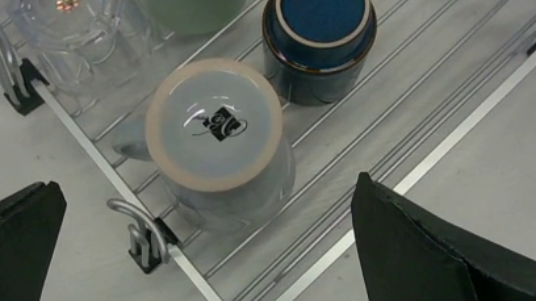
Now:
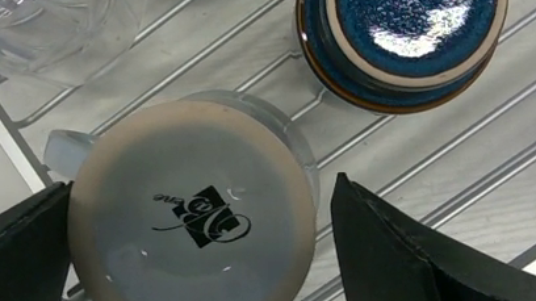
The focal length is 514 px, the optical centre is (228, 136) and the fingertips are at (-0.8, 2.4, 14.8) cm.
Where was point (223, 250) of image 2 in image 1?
[233, 140]
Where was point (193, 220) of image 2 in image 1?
[214, 127]
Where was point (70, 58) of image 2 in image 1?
[129, 83]
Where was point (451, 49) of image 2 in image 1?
[347, 25]
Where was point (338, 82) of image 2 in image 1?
[290, 58]
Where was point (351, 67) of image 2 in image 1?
[296, 45]
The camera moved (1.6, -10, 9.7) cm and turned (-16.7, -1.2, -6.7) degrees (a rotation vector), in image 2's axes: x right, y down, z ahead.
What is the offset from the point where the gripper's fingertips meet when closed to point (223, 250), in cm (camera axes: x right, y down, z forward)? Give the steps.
Match in image 1: (233, 140)
Lens distortion: small
With the camera's turn undone = (233, 140) rotated by (16.7, 1.2, 6.7) degrees = (253, -12)
Disparity in y = -12 - 250 = -262 px
Pixels from centre = -12 - 136 = -148 px
Depth = (focal length · move down - pixels from centre · move ahead) / disparity = (514 · (-10) - (-148) · 9.7) / (-262) = (-5140 - (-1435.6)) / (-262) = -3704.4 / (-262) = 14.1 cm
Right of the camera = (x - centre x) · depth / focal length = (223 - 228) · 14.1 / 514 = -0.1 cm
Down from the camera = (y - centre y) · depth / focal length = (250 - 136) · 14.1 / 514 = 3.1 cm
Offset = (right, down, depth) - fingertips = (-0.1, 3.1, 14.1) - (-0.8, 2.4, 14.8) = (0.7, 0.7, -0.7) cm
Between the fingers? yes
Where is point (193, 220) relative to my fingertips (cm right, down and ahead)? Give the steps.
Match in image 1: (214, 127)
Lens distortion: small
With the camera's turn undone = (214, 127) rotated by (16.7, 1.2, 6.7) degrees = (235, -29)
Disparity in y = -29 - 220 = -249 px
Pixels from centre = -29 - 136 = -165 px
Depth = (focal length · move down - pixels from centre · move ahead) / disparity = (514 · (-10) - (-165) · 9.7) / (-249) = (-5140 - (-1600.5)) / (-249) = -3539.5 / (-249) = 14.2 cm
Right of the camera = (x - centre x) · depth / focal length = (193 - 228) · 14.2 / 514 = -1.0 cm
Down from the camera = (y - centre y) · depth / focal length = (220 - 136) · 14.2 / 514 = 2.3 cm
Offset = (right, down, depth) - fingertips = (-1.0, 2.3, 14.2) - (-0.8, 2.4, 14.8) = (-0.2, -0.1, -0.6) cm
Between the fingers? yes
